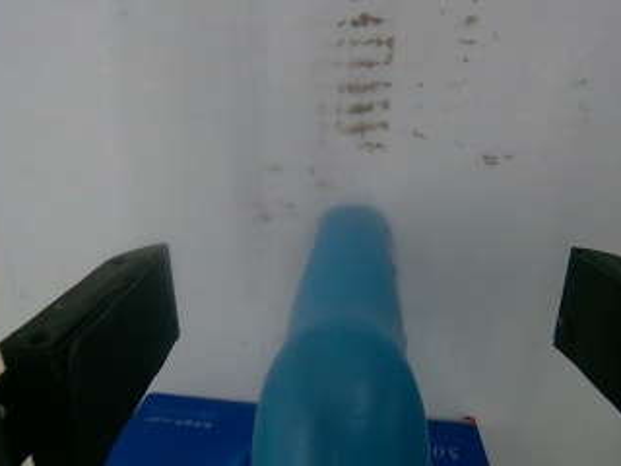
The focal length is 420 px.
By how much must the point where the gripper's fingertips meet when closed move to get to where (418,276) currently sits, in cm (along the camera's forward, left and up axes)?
(15.4, -5.6, -2.0)

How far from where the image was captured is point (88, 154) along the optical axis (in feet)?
0.869

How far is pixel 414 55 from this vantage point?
8.90 inches

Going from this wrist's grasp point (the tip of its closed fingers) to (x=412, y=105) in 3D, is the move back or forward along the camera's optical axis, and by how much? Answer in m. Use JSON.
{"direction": "forward", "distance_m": 0.121}

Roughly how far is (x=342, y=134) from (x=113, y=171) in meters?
0.145

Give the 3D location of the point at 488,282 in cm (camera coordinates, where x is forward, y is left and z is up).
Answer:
(26.3, -11.2, -3.1)

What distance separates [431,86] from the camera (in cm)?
23.0

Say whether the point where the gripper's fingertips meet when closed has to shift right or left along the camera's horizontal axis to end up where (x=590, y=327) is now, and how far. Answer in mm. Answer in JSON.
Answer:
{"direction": "right", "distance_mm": 44}

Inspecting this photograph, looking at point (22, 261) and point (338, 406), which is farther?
point (22, 261)

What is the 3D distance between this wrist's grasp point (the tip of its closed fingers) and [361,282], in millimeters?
47

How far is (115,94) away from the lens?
0.251 m

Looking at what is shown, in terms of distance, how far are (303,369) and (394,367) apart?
0.026 meters

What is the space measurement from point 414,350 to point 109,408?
242 mm

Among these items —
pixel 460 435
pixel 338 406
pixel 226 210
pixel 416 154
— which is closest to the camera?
pixel 338 406

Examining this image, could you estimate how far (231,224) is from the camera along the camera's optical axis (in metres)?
0.269

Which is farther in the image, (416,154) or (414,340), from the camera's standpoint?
(414,340)

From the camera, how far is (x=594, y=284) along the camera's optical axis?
82 millimetres

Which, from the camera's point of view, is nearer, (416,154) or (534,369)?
(416,154)

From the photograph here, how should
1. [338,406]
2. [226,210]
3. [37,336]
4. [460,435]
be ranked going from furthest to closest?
[460,435] > [226,210] > [338,406] > [37,336]

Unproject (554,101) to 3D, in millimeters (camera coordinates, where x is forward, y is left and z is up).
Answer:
(225, -133, 72)

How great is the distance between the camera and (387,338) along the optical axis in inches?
4.95

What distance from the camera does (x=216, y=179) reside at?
0.855 feet

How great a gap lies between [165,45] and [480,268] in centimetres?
22.9

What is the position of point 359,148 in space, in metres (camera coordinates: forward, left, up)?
(0.245, -0.029, 0.049)

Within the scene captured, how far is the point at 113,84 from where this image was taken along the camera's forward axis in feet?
0.817

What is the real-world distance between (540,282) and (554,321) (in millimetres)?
30

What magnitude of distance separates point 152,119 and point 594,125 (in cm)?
25.3
